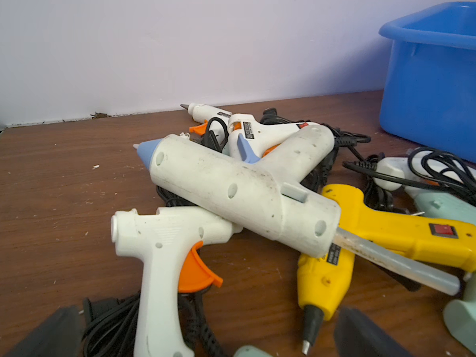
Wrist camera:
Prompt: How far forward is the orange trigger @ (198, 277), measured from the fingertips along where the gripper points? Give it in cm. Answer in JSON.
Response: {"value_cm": 6.1}

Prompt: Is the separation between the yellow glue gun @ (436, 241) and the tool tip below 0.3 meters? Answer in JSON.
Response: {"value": true}

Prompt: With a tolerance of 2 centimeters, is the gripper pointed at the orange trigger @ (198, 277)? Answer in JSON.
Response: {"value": false}

